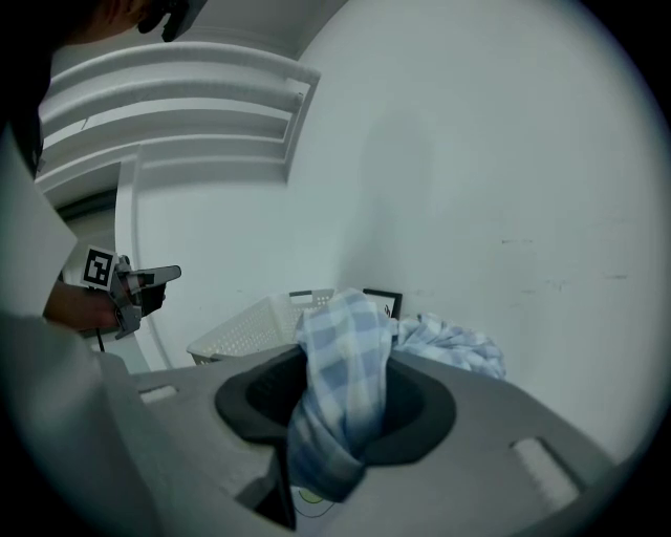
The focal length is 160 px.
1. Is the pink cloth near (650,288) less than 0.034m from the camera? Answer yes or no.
No pink cloth in view, so I can't say.
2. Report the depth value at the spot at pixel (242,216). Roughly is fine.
~0.86m
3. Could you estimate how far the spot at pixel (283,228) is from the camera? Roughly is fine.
~1.02m
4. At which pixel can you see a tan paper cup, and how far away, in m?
I can't spot any tan paper cup.
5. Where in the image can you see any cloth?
(341,410)
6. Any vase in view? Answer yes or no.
No
